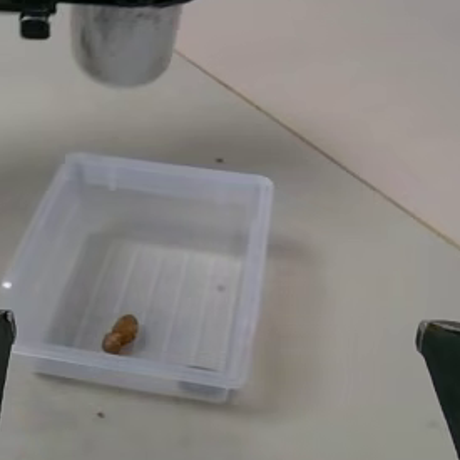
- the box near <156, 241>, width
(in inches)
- about 4.1 inches
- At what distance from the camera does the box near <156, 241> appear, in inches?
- about 13.0 inches
